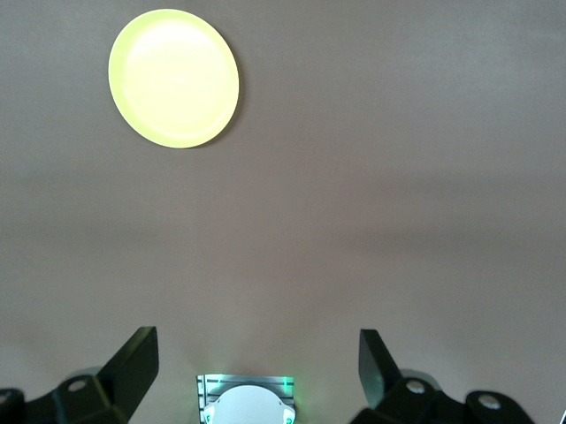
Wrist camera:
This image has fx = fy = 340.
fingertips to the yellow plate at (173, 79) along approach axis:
362 mm
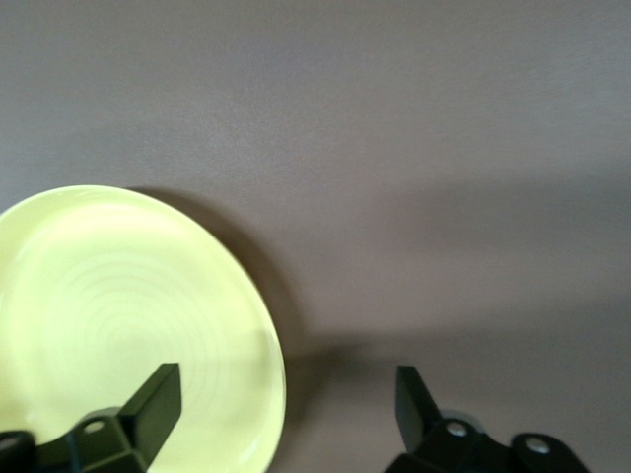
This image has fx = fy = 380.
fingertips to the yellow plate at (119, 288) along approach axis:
37 mm
